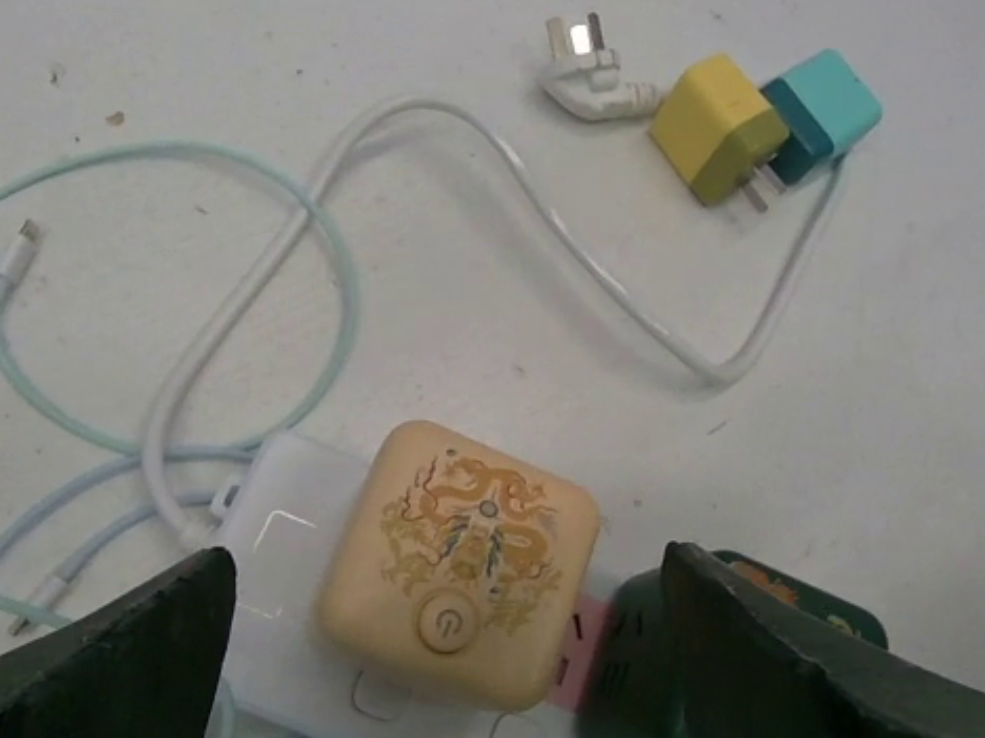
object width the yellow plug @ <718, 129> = 42 mm.
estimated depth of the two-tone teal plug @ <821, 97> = 338 mm.
